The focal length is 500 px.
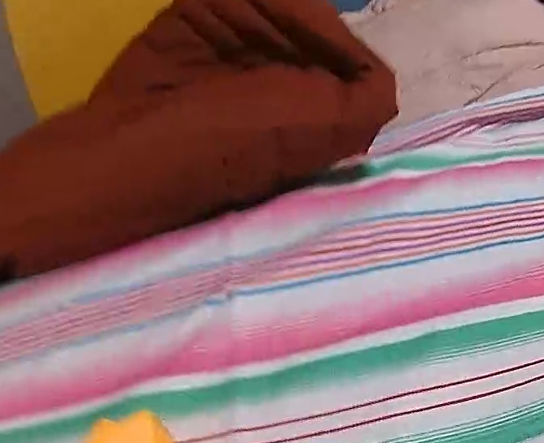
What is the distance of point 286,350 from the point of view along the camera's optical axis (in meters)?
0.20

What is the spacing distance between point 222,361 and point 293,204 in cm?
11.0

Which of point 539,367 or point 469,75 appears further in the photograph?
point 469,75

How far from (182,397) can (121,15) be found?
70.3cm

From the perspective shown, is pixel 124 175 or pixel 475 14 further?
pixel 475 14

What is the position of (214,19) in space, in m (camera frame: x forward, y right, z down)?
(0.400, -0.053, -0.174)

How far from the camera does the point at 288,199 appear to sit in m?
0.29

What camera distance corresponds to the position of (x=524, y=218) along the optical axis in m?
0.24

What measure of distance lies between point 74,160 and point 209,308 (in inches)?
5.88

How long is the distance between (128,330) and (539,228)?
21.4 cm

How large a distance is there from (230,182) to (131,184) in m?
0.06

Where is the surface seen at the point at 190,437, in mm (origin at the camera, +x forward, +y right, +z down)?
(183, -34, 83)

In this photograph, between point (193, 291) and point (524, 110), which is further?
point (524, 110)

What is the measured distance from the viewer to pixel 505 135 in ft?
1.00

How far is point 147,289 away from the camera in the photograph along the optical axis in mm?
264

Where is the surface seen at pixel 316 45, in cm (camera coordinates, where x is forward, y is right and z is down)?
(30.5, 2.3, -11.4)

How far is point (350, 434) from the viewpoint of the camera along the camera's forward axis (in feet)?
0.55

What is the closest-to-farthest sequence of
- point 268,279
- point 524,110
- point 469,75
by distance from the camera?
point 268,279, point 524,110, point 469,75

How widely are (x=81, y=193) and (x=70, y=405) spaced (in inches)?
5.17

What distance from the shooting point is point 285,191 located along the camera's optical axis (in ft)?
0.98

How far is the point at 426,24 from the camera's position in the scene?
19.48 inches

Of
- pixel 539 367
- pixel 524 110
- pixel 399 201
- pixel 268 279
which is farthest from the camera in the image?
pixel 524 110

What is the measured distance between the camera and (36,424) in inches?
8.28
